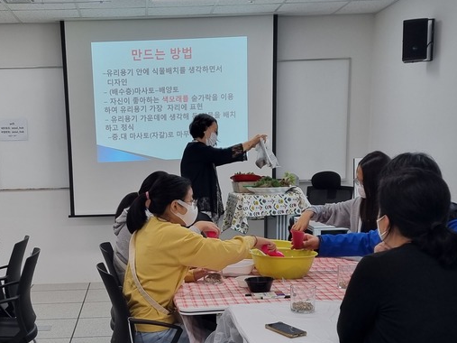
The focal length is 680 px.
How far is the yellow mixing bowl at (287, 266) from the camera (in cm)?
346.9
